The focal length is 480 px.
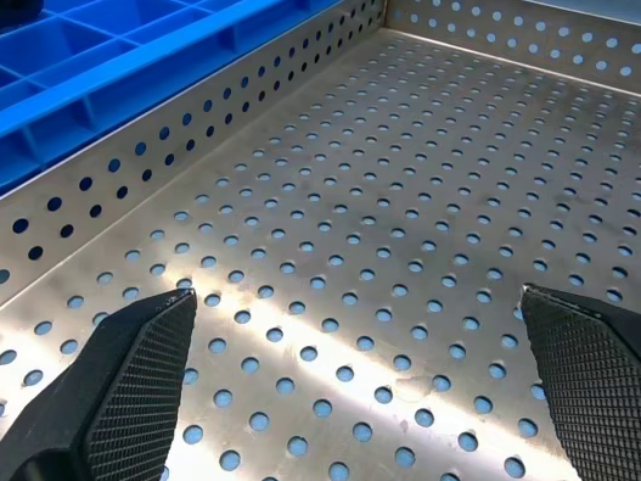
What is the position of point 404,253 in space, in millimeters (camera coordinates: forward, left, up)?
(229, -39, -7)

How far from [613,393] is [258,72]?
25.8 centimetres

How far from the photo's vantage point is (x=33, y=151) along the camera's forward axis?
0.623 ft

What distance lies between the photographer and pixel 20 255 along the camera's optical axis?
19.5cm

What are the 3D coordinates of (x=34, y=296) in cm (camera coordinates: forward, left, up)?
(20.2, 12.3, -2.4)

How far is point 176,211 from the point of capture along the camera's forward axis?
0.243 metres

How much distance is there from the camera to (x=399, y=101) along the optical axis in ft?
1.076

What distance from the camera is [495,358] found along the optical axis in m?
0.191

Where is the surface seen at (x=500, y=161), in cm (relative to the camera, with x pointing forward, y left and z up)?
(28.5, -10.5, 4.6)

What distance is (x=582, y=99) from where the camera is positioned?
34.5 cm

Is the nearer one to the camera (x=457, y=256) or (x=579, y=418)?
(x=579, y=418)

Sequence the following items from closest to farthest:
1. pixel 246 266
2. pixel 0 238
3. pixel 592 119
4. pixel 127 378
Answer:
1. pixel 127 378
2. pixel 0 238
3. pixel 246 266
4. pixel 592 119

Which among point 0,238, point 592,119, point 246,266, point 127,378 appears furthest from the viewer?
point 592,119

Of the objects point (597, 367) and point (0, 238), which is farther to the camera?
point (0, 238)

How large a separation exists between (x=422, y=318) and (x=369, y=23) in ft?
0.894

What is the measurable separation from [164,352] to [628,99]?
37.5cm

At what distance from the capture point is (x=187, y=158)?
263 mm

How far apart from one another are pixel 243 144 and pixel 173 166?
48 mm

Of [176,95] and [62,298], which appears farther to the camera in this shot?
[176,95]

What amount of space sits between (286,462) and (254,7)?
0.759 ft

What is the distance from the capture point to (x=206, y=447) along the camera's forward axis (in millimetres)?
161

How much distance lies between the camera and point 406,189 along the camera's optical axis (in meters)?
0.263

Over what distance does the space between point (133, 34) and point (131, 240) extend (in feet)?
0.449
